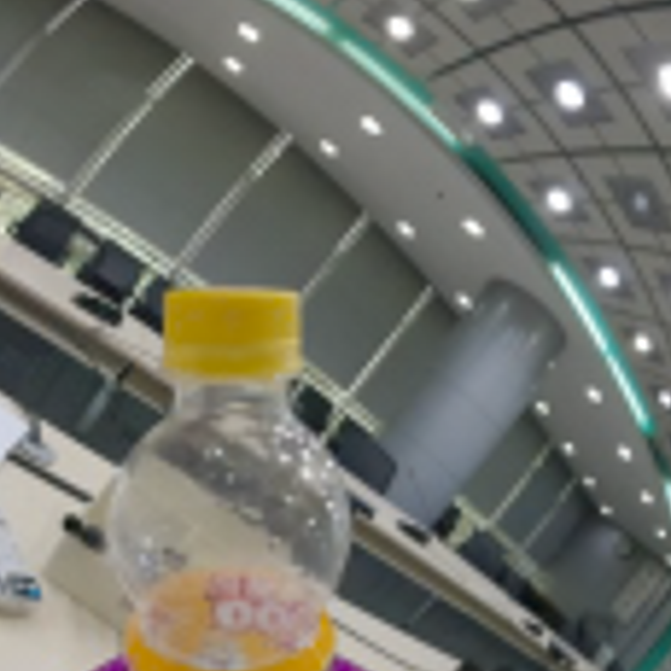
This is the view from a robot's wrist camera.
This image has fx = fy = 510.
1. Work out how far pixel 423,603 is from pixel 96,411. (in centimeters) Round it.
221 centimeters
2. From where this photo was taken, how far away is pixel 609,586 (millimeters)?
7629 millimeters
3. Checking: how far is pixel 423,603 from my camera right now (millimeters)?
2781 millimeters
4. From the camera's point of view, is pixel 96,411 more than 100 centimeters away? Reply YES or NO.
YES
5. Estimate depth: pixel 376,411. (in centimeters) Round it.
681 centimeters
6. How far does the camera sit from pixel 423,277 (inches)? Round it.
261 inches
